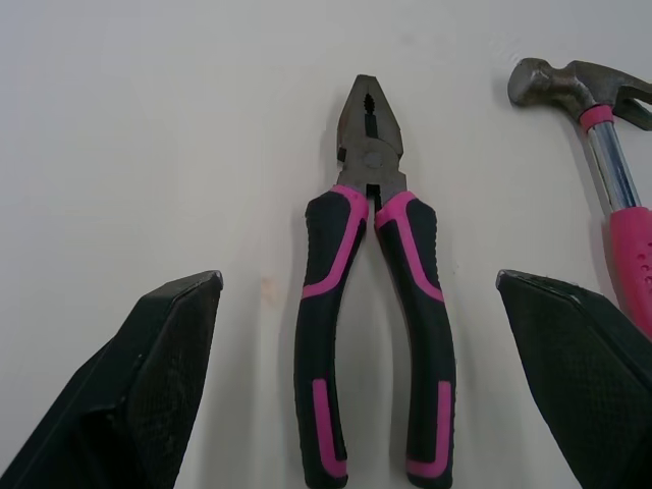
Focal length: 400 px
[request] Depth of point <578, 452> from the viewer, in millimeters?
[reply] 72
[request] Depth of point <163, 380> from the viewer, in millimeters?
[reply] 66
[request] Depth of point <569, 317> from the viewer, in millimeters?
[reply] 73
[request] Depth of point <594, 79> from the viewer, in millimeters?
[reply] 181
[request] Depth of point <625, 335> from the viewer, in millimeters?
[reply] 65
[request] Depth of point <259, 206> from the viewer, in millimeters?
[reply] 158
